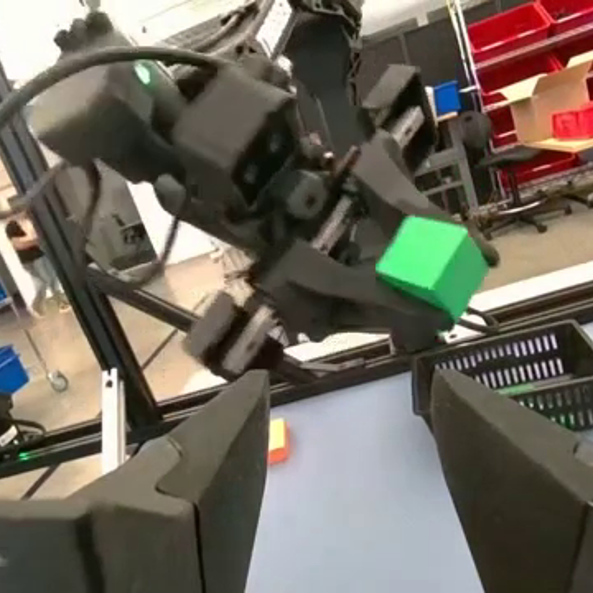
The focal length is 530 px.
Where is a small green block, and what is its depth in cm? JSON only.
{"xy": [434, 264], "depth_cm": 20.7}
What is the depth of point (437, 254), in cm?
20.8
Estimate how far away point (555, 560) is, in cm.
6.4
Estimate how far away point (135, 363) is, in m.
0.652
